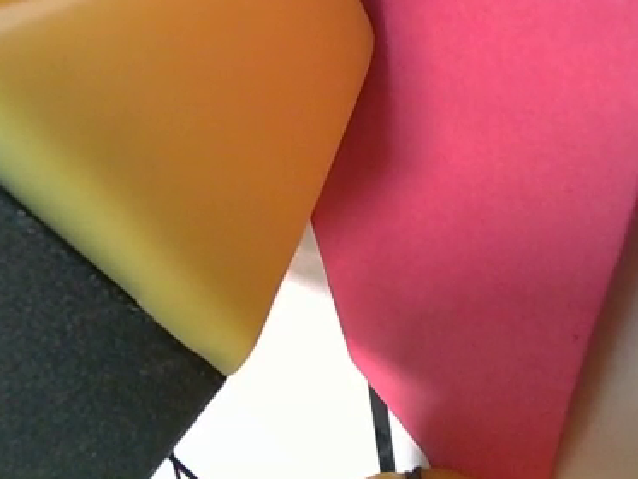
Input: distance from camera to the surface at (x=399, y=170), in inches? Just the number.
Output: 2.9
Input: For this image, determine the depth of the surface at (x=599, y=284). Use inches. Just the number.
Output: 2.3
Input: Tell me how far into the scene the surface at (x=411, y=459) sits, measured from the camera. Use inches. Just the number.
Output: 3.7
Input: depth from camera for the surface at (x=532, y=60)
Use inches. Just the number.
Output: 2.2
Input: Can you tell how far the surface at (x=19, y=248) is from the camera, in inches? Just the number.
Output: 2.0
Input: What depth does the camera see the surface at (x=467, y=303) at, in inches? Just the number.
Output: 2.9
